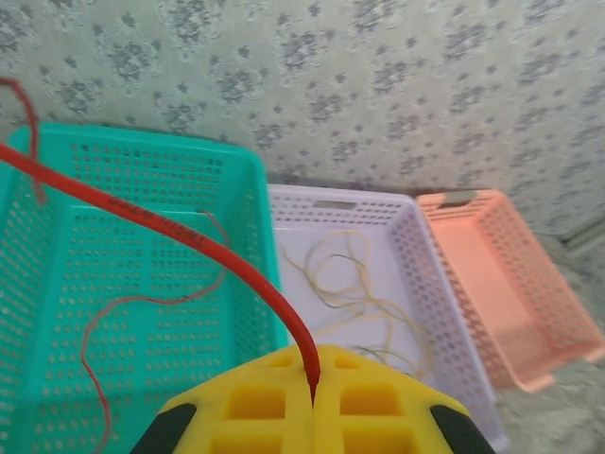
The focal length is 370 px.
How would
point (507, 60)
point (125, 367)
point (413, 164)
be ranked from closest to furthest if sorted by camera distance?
point (125, 367) < point (507, 60) < point (413, 164)

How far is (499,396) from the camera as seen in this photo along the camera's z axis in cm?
52.3

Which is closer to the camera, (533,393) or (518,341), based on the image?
(533,393)

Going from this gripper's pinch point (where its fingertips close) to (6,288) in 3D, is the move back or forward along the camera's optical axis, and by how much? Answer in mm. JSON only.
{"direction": "forward", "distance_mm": 234}

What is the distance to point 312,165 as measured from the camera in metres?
0.565

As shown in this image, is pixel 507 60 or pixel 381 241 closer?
pixel 507 60

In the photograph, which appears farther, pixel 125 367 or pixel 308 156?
pixel 308 156

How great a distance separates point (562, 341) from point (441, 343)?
0.248 m

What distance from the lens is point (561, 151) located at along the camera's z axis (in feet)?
1.923

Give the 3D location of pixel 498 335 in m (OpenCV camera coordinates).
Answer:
(0.303, 0.170, 0.581)

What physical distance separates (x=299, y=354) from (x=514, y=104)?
1.764 feet

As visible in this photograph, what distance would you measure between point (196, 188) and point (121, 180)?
3.49 inches

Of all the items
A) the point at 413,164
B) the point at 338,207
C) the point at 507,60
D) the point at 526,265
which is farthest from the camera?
the point at 526,265

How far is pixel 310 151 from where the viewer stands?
0.540m

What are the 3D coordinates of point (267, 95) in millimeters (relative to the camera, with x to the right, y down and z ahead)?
(-48, -162, 453)

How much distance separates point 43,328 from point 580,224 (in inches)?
37.64

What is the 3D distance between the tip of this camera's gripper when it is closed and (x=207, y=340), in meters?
0.363

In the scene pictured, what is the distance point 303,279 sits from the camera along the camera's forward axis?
0.513m

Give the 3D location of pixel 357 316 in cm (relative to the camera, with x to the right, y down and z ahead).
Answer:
(7.0, 12.2, 51.1)

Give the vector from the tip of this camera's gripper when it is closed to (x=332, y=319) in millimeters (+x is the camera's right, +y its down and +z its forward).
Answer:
(32, 87, 402)

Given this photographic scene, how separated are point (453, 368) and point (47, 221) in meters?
0.514

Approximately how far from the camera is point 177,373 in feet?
1.296

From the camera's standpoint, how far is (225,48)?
39.8 cm

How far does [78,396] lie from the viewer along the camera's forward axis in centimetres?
35.4

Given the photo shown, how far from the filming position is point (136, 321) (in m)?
0.409

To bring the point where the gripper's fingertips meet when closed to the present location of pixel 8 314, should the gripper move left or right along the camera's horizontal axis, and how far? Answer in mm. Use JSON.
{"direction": "left", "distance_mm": 269}

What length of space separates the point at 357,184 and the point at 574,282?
0.498m
